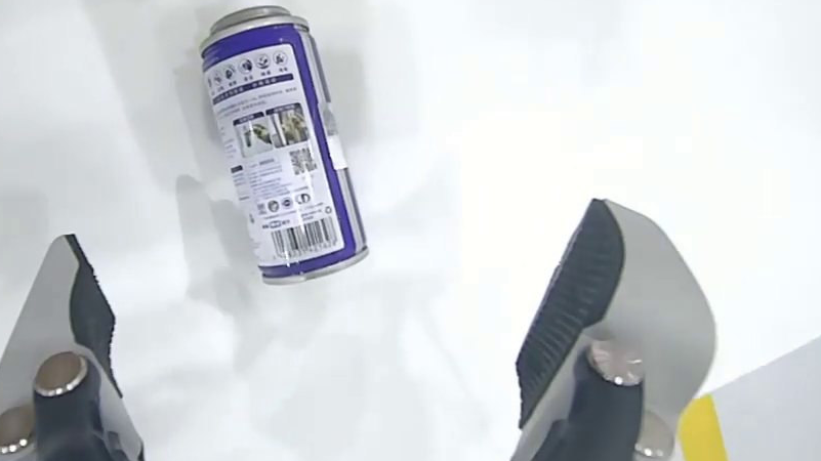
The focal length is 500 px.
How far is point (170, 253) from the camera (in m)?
0.211
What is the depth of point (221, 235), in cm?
21.4
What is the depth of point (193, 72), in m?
0.208
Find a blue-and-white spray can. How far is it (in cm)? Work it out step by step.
Location: (282, 147)
Edge pixels: (245, 7), (317, 275)
Size in the image = sqrt((317 - 245)**2 + (275 - 7)**2) = 278 px
Real size ~ 9.8 cm
Depth = focal length * real size / size in the image = 500 * 9.8 / 278 = 17.6 cm
